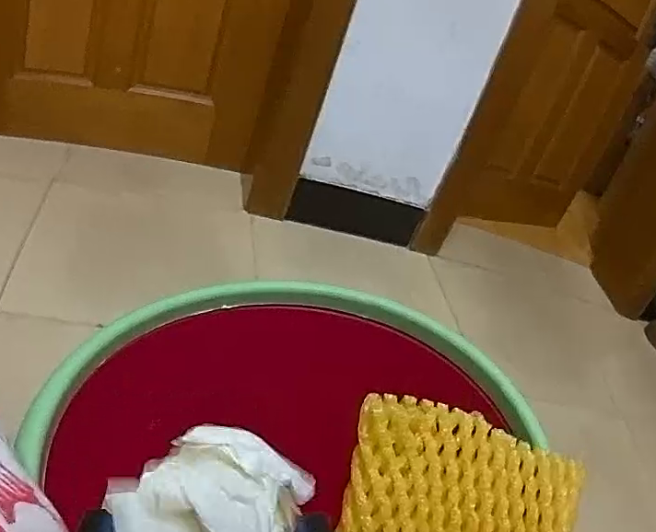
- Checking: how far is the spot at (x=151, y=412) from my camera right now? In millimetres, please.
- 292 millimetres
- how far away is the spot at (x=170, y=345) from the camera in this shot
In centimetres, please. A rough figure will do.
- 28 centimetres
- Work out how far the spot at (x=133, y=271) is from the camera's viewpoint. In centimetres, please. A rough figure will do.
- 110 centimetres
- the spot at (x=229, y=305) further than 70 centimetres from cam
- no
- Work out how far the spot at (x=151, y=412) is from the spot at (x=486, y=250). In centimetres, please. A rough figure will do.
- 157 centimetres
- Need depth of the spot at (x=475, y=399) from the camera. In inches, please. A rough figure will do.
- 12 inches
